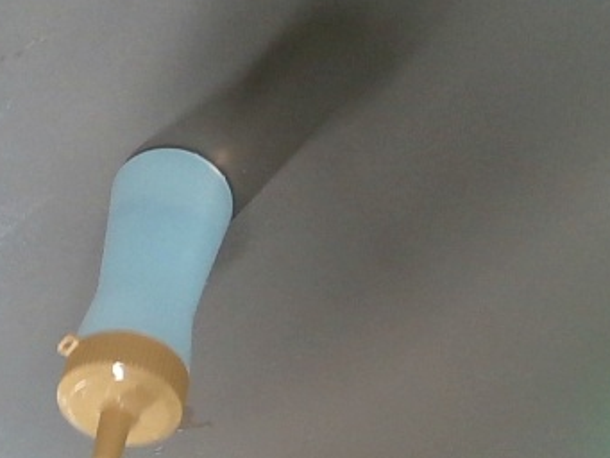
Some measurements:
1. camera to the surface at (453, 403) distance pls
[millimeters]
510
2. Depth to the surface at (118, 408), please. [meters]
0.266
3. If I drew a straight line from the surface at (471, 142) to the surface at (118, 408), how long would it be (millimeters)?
233
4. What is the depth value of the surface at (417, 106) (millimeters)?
373
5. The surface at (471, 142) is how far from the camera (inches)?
15.2
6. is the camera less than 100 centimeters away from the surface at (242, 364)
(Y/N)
Y
